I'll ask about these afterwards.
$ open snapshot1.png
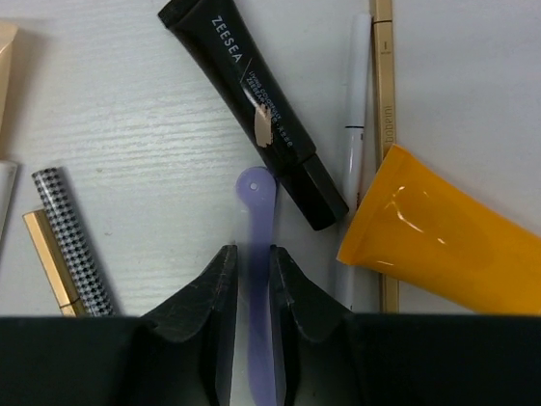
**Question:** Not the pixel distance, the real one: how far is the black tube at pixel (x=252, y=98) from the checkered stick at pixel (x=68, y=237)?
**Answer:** 89 mm

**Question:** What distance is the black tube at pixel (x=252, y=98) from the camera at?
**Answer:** 126 mm

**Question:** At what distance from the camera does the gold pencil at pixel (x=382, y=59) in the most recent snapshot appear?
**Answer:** 136 mm

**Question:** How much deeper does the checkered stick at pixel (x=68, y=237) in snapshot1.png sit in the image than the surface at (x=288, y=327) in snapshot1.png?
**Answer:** 73 mm

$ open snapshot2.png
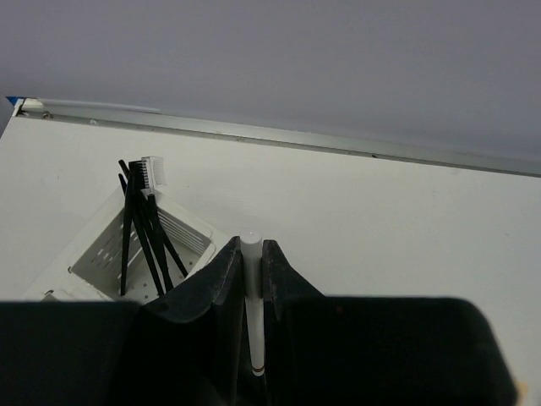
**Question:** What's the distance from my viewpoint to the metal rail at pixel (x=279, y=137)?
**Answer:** 454 mm

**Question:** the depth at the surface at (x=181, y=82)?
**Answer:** 406 mm

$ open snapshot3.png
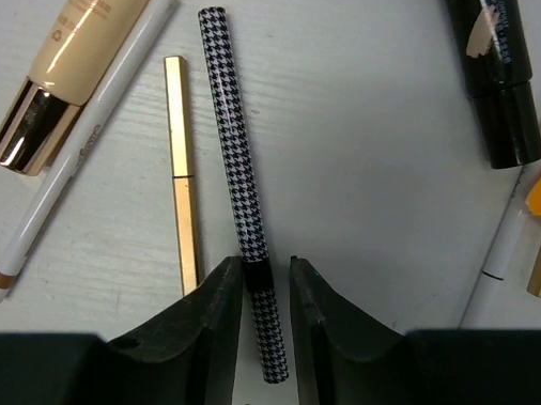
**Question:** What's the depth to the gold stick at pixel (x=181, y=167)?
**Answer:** 141 mm

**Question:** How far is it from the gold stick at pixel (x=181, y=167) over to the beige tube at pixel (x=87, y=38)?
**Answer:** 48 mm

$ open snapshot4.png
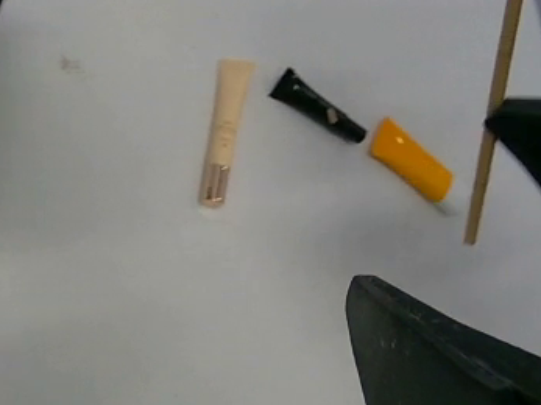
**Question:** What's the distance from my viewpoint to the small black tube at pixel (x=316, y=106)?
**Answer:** 530 mm

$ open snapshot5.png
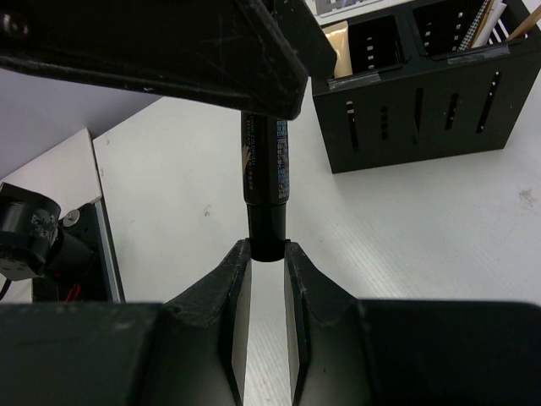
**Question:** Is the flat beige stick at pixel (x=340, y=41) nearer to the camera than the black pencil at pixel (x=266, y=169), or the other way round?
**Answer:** the black pencil

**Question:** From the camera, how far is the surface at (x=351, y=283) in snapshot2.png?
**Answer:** 377 mm

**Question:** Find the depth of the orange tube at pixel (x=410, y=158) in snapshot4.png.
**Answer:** 584 mm

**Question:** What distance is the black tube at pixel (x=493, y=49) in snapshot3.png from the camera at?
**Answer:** 122 mm

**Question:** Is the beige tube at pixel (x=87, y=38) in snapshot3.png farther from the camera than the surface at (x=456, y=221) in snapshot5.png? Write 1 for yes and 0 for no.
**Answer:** 0

